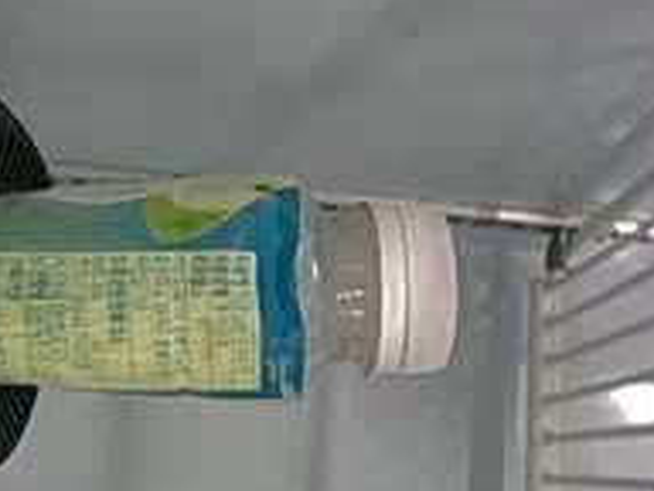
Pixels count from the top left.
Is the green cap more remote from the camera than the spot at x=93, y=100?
This photo doesn't show any green cap.
Is the gap between the camera and the spot at x=447, y=63 smaller than 0.5 metres?
Yep
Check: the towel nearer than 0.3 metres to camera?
The camera can't see the towel from here.
